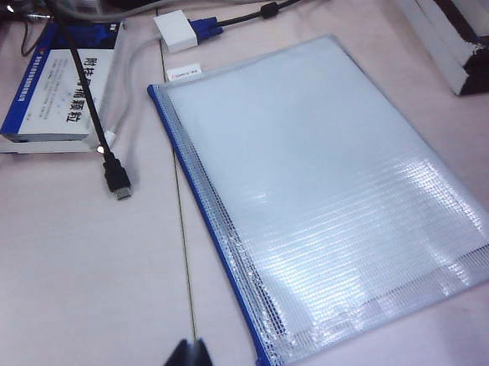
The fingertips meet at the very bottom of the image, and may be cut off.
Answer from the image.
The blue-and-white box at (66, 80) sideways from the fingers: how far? left 17.2 cm
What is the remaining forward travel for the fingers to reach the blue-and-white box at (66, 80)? 36.5 cm
